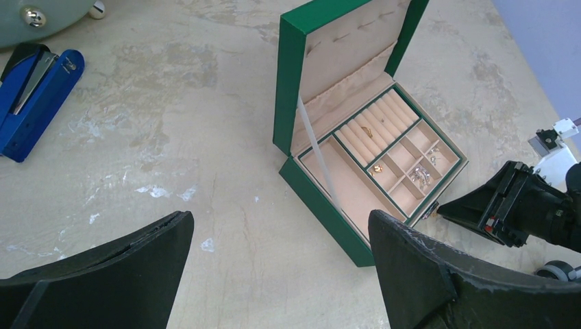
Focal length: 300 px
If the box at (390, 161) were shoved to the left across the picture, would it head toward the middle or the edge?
the middle
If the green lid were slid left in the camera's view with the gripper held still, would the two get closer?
yes
